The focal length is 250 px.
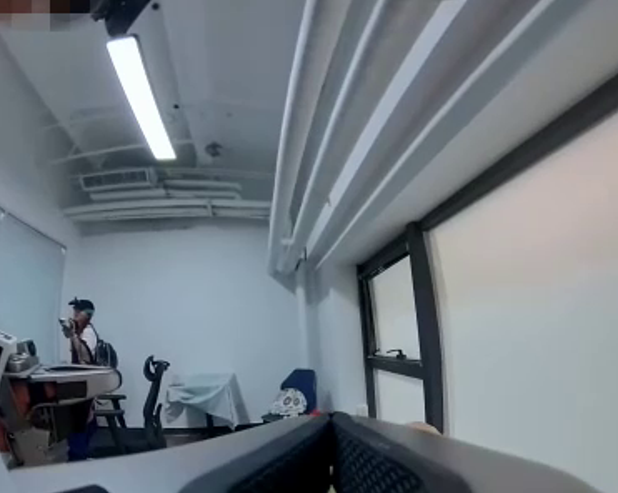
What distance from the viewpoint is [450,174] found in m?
0.963

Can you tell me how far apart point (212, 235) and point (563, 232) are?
323.7 cm

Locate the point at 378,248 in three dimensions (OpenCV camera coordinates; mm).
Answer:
(530, 11, 1879)

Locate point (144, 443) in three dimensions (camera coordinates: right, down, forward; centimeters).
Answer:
(-116.3, 125.8, 123.6)

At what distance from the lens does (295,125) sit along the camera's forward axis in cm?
100.2

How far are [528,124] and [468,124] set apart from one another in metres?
0.228

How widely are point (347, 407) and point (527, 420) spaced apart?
1499 millimetres

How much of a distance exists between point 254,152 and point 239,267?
1.349 metres

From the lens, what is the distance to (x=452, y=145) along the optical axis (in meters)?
0.798

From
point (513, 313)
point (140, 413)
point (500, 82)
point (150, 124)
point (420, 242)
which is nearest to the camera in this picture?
point (500, 82)

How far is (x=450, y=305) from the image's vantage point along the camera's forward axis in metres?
1.163

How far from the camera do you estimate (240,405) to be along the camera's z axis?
2.443 meters

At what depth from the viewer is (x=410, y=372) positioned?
136.4 cm

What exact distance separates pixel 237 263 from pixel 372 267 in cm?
174.2

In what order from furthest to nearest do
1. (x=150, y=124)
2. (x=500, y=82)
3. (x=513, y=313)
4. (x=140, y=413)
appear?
(x=140, y=413)
(x=150, y=124)
(x=513, y=313)
(x=500, y=82)

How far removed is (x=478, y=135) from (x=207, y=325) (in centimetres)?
292.9

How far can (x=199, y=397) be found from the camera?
2.024 m

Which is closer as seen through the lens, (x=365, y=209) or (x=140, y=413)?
(x=365, y=209)

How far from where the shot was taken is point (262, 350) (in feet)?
8.896

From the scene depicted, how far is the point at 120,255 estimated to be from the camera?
2830mm

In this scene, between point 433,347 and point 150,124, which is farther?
point 150,124

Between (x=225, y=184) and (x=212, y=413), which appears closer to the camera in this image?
(x=212, y=413)

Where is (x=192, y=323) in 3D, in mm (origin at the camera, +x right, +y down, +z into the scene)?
(-1353, 846, 2698)
